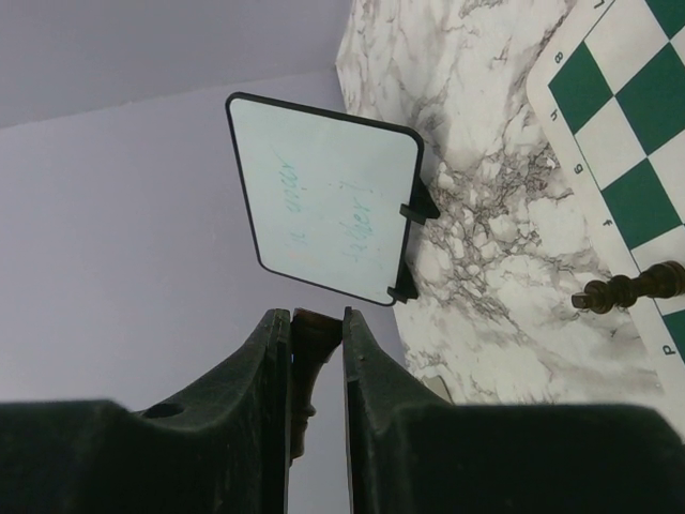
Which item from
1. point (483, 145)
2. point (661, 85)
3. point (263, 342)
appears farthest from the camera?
point (483, 145)

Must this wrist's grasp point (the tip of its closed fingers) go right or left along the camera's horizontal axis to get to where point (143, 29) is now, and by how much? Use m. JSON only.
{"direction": "left", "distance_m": 0.252}

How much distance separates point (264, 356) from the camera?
0.10m

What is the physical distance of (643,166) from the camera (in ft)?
0.76

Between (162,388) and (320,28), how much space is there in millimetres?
608

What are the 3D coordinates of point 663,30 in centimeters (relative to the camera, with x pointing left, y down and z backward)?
(-14.3, -10.1, -20.8)

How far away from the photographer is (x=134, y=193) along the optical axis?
0.75 meters

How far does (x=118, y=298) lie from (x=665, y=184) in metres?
0.73

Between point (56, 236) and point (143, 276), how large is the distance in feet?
0.50

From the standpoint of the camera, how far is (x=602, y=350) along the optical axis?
0.965 feet

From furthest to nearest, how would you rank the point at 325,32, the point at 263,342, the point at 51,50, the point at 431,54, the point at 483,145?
the point at 325,32, the point at 51,50, the point at 431,54, the point at 483,145, the point at 263,342

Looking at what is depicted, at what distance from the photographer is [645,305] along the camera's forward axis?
0.25 m

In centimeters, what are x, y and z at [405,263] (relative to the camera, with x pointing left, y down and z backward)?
(-8.5, 0.9, -63.5)

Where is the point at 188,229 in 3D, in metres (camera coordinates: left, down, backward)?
(0.254, -0.045, -0.762)

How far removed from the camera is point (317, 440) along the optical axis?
0.77 metres

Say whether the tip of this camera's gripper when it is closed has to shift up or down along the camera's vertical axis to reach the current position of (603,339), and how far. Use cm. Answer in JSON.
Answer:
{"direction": "down", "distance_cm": 3.2}

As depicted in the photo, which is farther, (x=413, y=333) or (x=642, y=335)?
(x=413, y=333)

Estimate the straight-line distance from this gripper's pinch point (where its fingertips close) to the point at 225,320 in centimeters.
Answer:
64.4

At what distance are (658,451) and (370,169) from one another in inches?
18.23

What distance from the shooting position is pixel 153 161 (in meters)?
0.76

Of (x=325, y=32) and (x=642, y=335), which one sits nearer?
(x=642, y=335)

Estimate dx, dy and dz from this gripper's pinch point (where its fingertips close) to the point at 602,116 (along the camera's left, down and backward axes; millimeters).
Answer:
(-148, -96, -103)

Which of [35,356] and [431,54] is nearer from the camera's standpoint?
[431,54]

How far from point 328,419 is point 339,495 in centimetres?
12.8

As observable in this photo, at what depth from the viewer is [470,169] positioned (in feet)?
1.34

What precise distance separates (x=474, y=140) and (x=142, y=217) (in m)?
0.57

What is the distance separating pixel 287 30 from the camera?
0.68 m
